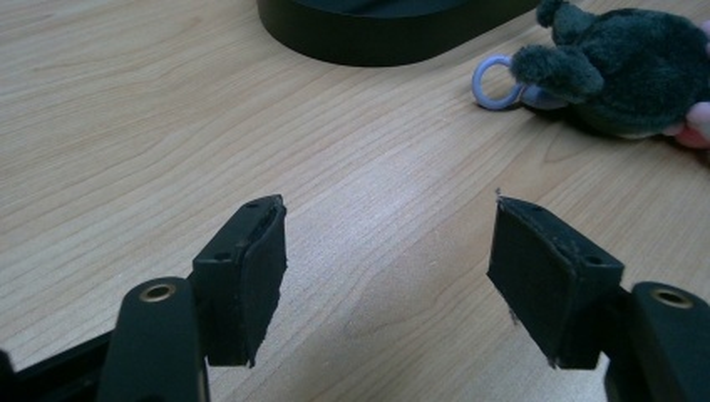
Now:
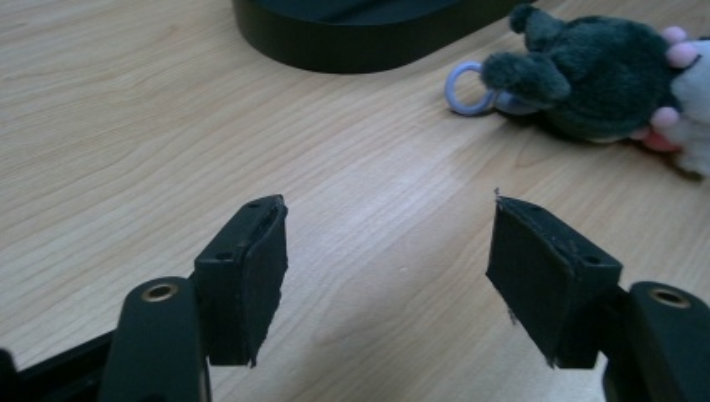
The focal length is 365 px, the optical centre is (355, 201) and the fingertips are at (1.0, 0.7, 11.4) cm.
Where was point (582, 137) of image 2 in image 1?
[612, 133]
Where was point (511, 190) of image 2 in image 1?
[540, 185]
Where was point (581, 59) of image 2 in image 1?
[616, 52]
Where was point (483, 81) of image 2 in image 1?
[512, 74]
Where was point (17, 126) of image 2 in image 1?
[46, 116]
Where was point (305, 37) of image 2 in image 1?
[330, 29]
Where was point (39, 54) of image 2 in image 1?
[66, 45]
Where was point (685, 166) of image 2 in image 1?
out of view
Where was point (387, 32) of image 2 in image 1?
[414, 24]
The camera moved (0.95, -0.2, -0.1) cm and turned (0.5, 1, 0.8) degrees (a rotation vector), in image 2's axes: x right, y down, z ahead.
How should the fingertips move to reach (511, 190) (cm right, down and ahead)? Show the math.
Same point in image 1: (540, 185)
Lens distortion: small
Without the rotation = (540, 185) rotated by (-0.5, -1, -0.8) degrees = (532, 186)
Parallax in x = 532 − 511 = 21 px
Pixels from centre = 532 − 355 = 177 px
Depth = (focal length × move right − pixels from centre × move ahead) / parallax = (365 × 0.95 − 177 × (-0.1)) / 21 = (346.75 − (-17.7)) / 21 = 364.45 / 21 = 17.4 cm
Right of the camera = (x − centre x) × depth / focal length = (511 − 355) × 17.4 / 365 = 7.4 cm
Down from the camera = (y − centre y) × depth / focal length = (190 − 201) × 17.4 / 365 = -0.5 cm
From the fingertips = (right, down, depth) − fingertips = (7.4, -0.5, 17.4) − (1.0, 0.7, 11.4) = (6.4, -1.2, 6.0) cm
Between the fingers? no
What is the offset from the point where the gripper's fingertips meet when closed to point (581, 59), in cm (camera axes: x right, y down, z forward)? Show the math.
Same point in image 1: (616, 52)
Lens distortion: small
Without the rotation = (616, 52) rotated by (-0.5, -1, -0.8) degrees = (604, 54)
Parallax in x = 604 − 581 = 23 px
Pixels from centre = 604 − 355 = 249 px
Depth = (focal length × move right − pixels from centre × move ahead) / parallax = (365 × 0.95 − 249 × (-0.1)) / 23 = (346.75 − (-24.9)) / 23 = 371.65 / 23 = 16.2 cm
Right of the camera ≈ 10.2 cm
Down from the camera ≈ -6.4 cm
From the fingertips = (right, down, depth) − fingertips = (10.2, -6.4, 16.2) − (1.0, 0.7, 11.4) = (9.2, -7.1, 4.8) cm
Between the fingers? no
